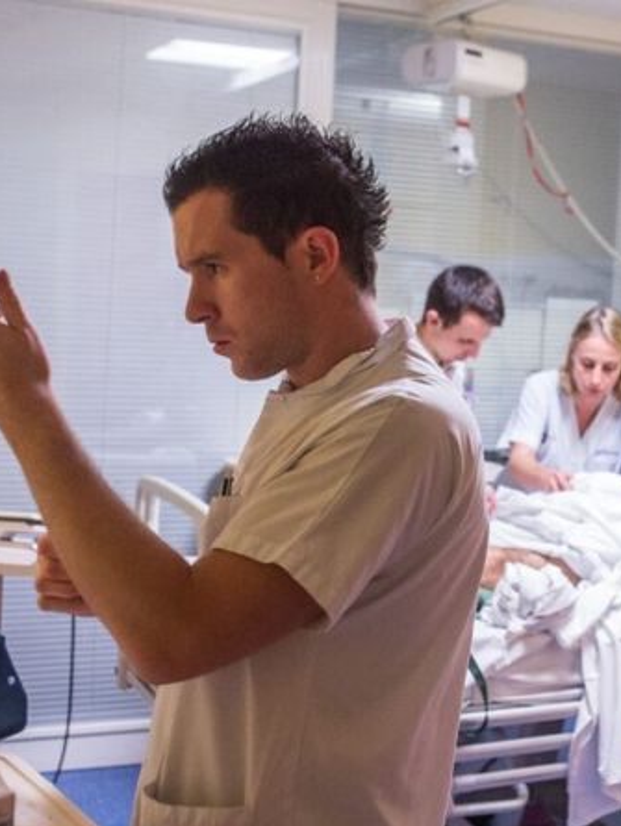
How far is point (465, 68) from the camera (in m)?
4.12
